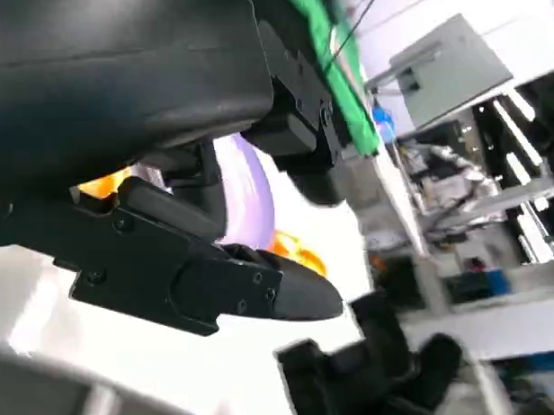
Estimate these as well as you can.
The image puts pixel <250, 374> at a depth of 0.33 meters.
Between pixel <468, 322> and pixel <486, 12>, the object deeper in the scene is pixel <468, 322>.
From the lens, pixel <239, 170> is about 0.44 meters away.
Pixel <528, 40> is at a depth of 2.24 meters.
The depth of pixel <87, 370> is 0.21 meters.
In the real scene, pixel <87, 370> and pixel <468, 322> are separated by 3.48 meters, point to point.
In this image, the depth of pixel <446, 24> is roughly 1.58 meters.
